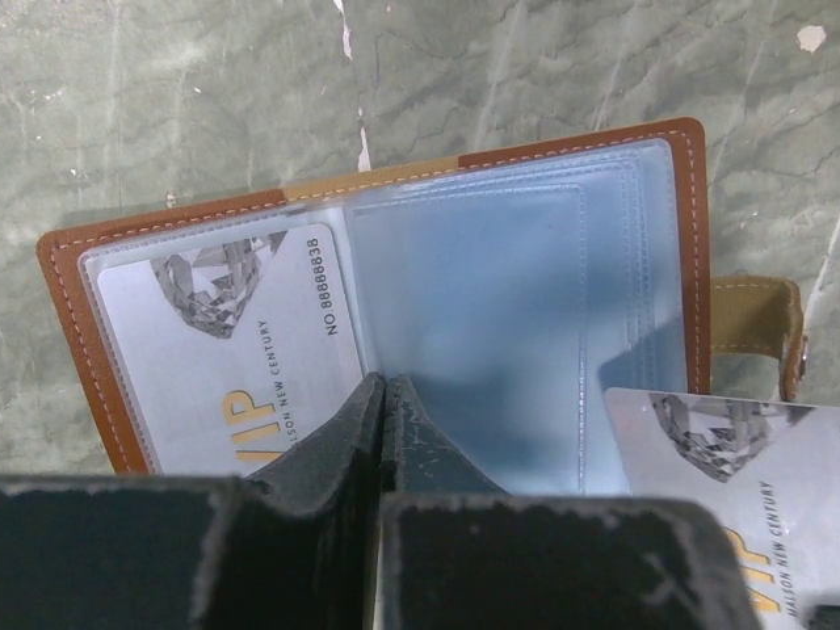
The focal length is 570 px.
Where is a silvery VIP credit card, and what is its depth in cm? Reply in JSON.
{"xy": [225, 314], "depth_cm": 13.6}
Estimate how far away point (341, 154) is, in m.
0.139
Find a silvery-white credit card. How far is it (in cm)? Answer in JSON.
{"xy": [785, 466], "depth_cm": 11.2}
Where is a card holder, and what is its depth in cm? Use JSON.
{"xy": [515, 256], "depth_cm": 13.9}
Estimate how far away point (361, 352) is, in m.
0.142
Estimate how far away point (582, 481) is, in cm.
15.3
